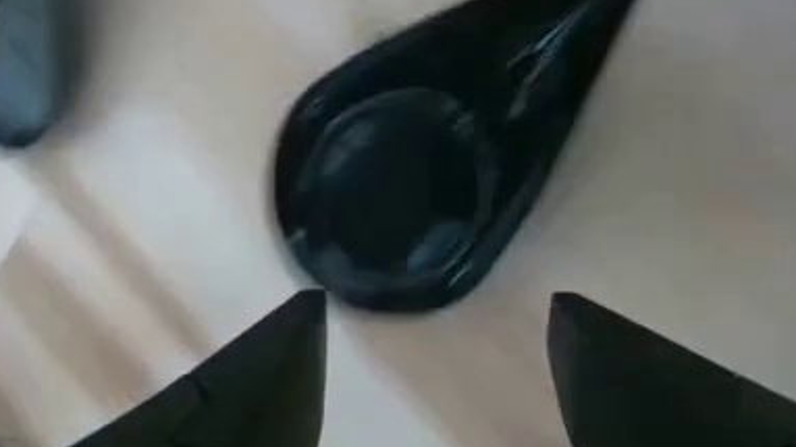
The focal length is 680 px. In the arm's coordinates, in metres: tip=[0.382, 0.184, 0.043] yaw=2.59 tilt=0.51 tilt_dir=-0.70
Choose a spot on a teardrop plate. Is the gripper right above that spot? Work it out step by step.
Teardrop plate: pixel (425, 167)
Where the gripper would land: (489, 270)
Error right in the picture ≈ -0.013 m
Error up in the picture ≈ 0.019 m
Picture right, in the arm's axes = (cos(yaw), sin(yaw)) = (cos(2.59), sin(2.59)) = (-0.852, 0.524)
Picture up, in the arm's axes = (-sin(yaw), cos(yaw)) = (-0.524, -0.852)
Move = error right × picture right + error up × picture up = -0.013 × (-0.852, 0.524) + 0.019 × (-0.524, -0.852) = (0.001, -0.023) m
New position = tip + move = (0.382, 0.184) + (0.001, -0.023) = (0.383, 0.161) m
Distance to move = √(0.001² + (-0.023)²) = 0.023 m
Lined up (within 0.02 m)? 0.023 ≥ 0.02, so no
